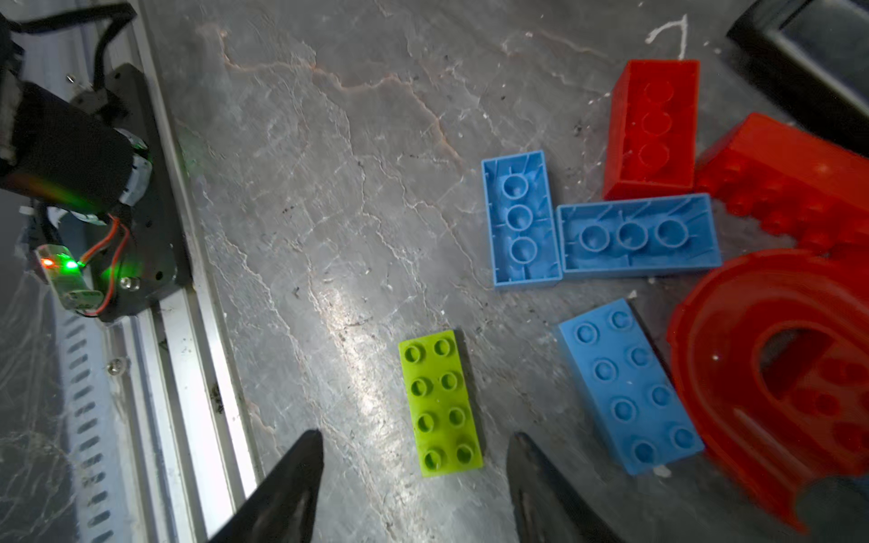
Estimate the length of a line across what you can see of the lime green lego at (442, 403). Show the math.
Physical size ≈ 3.0 cm
Endpoints: (410, 410), (468, 398)
Size in the image = sqrt((468 - 410)^2 + (410 - 398)^2) = 59 px
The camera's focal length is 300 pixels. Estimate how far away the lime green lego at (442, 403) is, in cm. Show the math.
Depth = focal length * physical size / size in the image = 300 * 3.0 / 59 = 15.3 cm
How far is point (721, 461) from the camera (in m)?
0.125
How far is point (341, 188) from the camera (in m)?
0.203
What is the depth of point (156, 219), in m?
0.219
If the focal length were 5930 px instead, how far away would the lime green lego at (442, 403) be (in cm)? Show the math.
Depth = focal length * physical size / size in the image = 5930 * 3.0 / 59 = 301.5 cm
